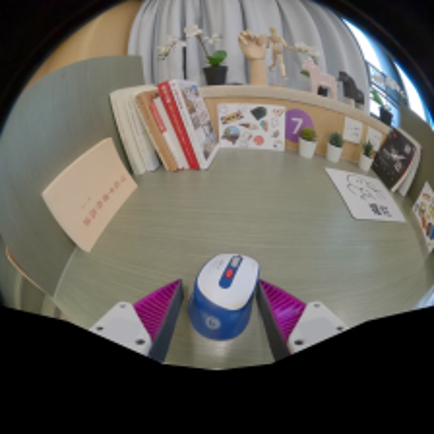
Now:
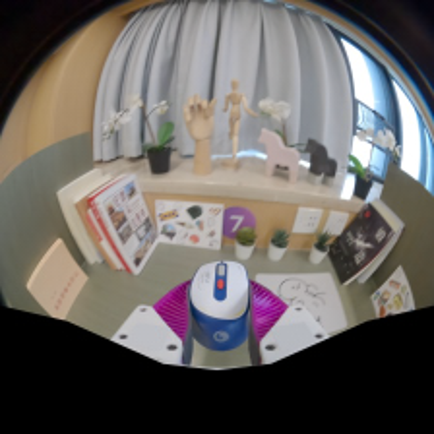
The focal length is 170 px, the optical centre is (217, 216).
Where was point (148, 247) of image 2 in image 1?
[212, 146]
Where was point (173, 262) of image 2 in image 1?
[242, 159]
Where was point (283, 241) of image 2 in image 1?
[339, 142]
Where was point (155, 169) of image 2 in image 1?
[213, 82]
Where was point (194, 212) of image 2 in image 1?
[258, 113]
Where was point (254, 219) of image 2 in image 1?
[312, 123]
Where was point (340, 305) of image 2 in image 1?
[394, 203]
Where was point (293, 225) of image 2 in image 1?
[343, 132]
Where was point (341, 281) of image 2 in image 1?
[389, 188]
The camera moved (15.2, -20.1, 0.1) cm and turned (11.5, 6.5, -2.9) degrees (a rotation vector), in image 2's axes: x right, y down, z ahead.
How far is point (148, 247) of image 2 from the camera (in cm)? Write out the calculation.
In image 1: (212, 146)
Lens distortion: too large to triangulate
Depth ≈ 48.8 cm
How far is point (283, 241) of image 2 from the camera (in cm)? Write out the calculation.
In image 1: (339, 142)
Lens distortion: too large to triangulate
Depth ≈ 46.5 cm
